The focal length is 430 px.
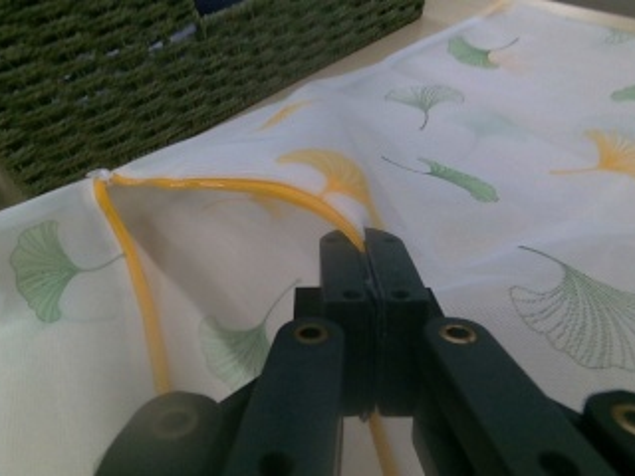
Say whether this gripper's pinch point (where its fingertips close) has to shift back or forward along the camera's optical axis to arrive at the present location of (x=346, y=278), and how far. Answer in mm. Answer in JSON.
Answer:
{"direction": "back", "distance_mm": 26}

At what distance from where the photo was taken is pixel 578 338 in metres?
0.180

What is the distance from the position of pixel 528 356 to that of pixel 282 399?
155mm

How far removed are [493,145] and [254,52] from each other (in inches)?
7.21

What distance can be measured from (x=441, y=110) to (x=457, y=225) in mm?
114

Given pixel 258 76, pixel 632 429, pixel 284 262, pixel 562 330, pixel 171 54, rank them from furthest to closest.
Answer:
pixel 258 76
pixel 171 54
pixel 284 262
pixel 562 330
pixel 632 429

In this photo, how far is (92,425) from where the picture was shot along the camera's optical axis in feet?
0.595

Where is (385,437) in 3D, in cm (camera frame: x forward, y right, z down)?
(15.6, 2.5, 7.2)

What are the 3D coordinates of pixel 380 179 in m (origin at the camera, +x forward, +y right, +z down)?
(0.263, 0.038, -0.036)

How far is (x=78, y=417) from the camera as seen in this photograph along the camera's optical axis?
7.27 inches

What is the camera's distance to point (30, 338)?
0.217 m

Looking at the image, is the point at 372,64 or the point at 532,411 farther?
the point at 372,64

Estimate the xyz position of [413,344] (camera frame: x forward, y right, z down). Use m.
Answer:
(0.077, 0.017, 0.019)

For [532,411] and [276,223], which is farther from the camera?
[276,223]

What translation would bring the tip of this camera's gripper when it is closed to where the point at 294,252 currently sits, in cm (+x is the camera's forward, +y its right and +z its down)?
(11.5, -2.1, 0.1)

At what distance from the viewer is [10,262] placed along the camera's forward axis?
0.818 feet

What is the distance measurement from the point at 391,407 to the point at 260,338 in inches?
4.97

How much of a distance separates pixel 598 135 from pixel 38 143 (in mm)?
345

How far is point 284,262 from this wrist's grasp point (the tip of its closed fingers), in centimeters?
11.6

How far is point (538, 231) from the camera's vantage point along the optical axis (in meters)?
0.222

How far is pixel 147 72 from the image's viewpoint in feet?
0.916

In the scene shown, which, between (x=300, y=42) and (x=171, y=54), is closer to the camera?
(x=171, y=54)

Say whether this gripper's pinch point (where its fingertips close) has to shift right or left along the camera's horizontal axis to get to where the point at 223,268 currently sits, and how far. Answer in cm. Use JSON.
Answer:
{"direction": "left", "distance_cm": 5.9}

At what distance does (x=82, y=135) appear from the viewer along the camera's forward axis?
273 mm

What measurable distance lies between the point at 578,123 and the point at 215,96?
9.80 inches

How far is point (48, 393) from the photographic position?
0.194 m

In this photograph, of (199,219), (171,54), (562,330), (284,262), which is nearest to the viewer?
(562,330)
